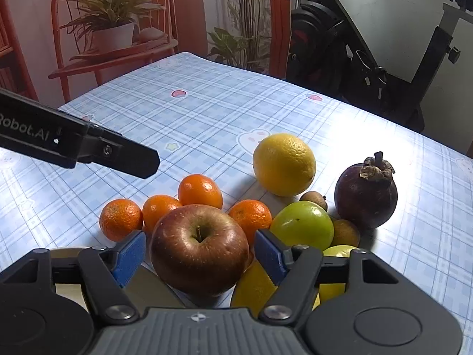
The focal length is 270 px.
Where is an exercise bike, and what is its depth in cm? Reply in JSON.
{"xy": [331, 60], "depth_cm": 94.1}
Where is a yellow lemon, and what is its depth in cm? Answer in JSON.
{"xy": [283, 162], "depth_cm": 21.5}
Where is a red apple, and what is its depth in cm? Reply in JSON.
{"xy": [199, 248], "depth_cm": 13.1}
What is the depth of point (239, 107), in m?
0.379
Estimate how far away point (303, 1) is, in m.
0.977
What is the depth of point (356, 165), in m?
0.202
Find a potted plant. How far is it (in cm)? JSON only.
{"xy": [109, 16], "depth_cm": 72.6}
